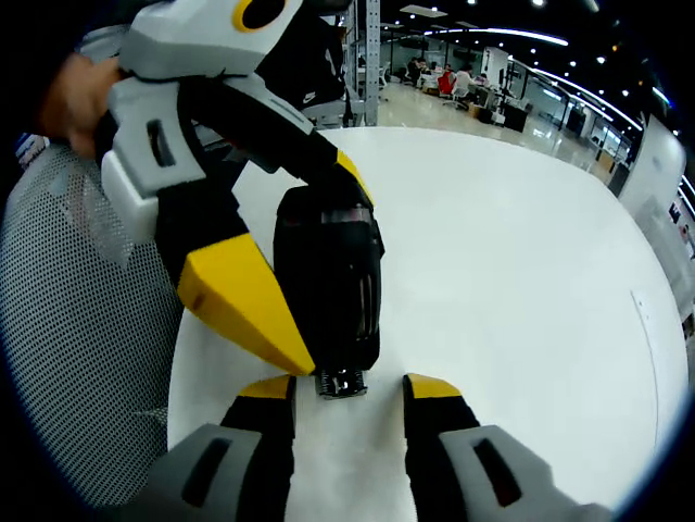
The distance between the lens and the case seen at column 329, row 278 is 85 mm.
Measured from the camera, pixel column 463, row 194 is 245 mm away.
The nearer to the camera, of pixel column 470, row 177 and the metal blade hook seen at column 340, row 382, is the metal blade hook seen at column 340, row 382.
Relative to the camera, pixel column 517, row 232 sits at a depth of 206 mm.
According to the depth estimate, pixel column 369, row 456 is 97 mm from the camera.
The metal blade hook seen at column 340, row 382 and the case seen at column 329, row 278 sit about 65 mm from each other.
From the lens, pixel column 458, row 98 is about 3128 mm away.
